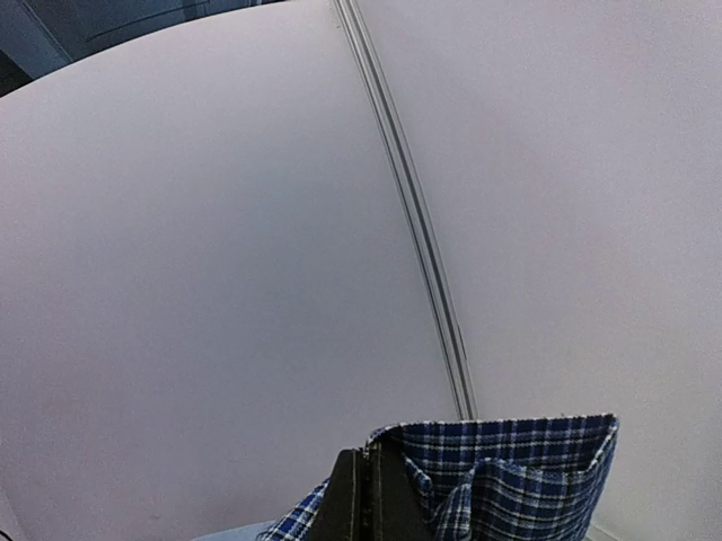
Prompt: How far away from the viewer does the spot at pixel 634,418 sit?
Response: about 31.2 centimeters

Prompt: How far away from the viewer does the spot at pixel 632,479 sit?
Response: about 31.7 centimeters

Prompt: How far away from the viewer does the spot at pixel 55,38 sit?
Response: about 201.1 centimeters

Prompt: How far away from the viewer does the spot at pixel 610,71 sit?
Response: about 24.7 centimeters

Prompt: How far away from the viewer does the spot at pixel 156,283 sit?
Response: about 57.0 centimeters

Prompt: How far away from the viewer does the spot at pixel 49,322 sit?
Response: about 51.7 centimeters

Prompt: I need the actual distance from the spot at pixel 634,418 to the spot at pixel 610,71, not the on-screen one.
Response: about 33.9 centimeters

Prompt: Distance, the spot at pixel 49,322 to the spot at pixel 632,479?
Response: about 87.1 centimeters

